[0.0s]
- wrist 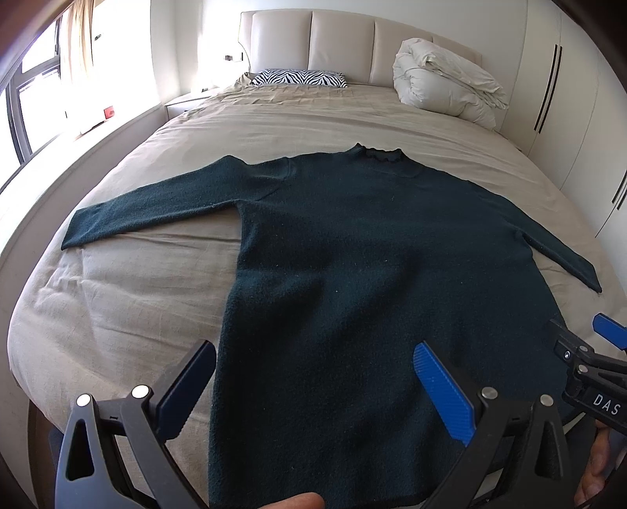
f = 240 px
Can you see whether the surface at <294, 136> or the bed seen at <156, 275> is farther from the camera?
The surface at <294, 136> is deeper.
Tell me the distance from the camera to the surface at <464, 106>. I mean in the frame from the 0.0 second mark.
Roughly 0.902m from the viewpoint.
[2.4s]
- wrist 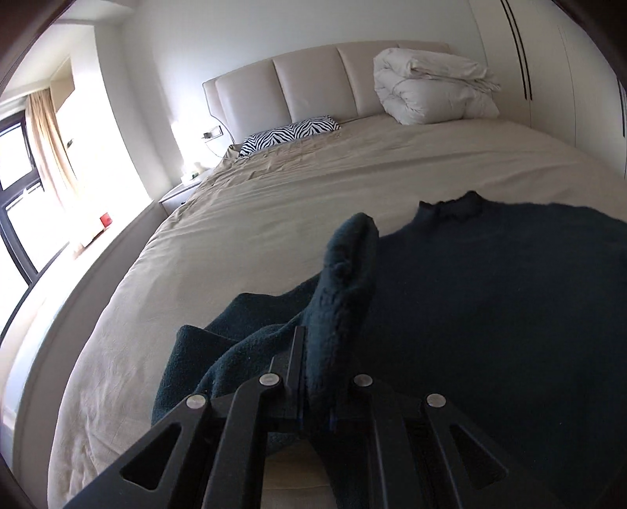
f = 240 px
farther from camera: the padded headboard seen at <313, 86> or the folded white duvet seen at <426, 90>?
It's the padded headboard.
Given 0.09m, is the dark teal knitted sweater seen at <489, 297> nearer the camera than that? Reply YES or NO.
NO
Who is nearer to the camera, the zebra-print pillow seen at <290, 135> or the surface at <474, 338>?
The surface at <474, 338> is closer.
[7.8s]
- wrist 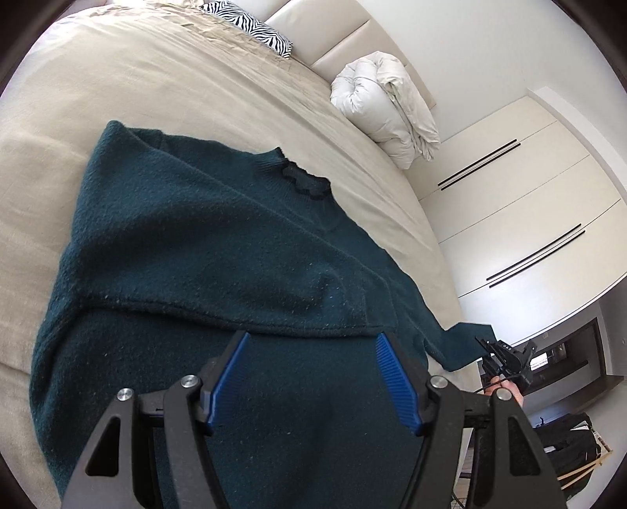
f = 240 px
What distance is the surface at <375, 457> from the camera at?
Depth: 0.176m.
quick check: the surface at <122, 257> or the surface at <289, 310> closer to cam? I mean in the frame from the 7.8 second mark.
The surface at <122, 257> sits closer.
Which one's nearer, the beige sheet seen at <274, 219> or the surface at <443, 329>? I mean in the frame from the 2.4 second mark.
The surface at <443, 329>.
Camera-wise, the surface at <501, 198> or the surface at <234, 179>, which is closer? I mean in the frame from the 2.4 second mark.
The surface at <501, 198> is nearer the lens.
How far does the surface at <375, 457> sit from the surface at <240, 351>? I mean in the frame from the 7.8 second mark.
Around 0.191m.
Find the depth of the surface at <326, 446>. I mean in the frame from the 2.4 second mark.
I'd estimate 0.122m.
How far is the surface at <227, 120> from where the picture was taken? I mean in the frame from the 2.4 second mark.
It's roughly 1.376m from the lens.
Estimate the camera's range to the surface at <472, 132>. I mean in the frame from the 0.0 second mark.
Roughly 0.811m from the viewpoint.
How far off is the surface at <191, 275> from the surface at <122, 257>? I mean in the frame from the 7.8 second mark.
I get 0.047m.
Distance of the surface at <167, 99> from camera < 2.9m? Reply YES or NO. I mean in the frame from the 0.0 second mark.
YES
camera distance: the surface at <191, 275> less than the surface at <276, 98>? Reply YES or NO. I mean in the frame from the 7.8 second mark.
YES
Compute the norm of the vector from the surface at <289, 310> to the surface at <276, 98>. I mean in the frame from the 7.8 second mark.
Roughly 0.485m.
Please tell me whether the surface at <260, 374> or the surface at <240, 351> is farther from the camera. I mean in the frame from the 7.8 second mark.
I think the surface at <260, 374>.
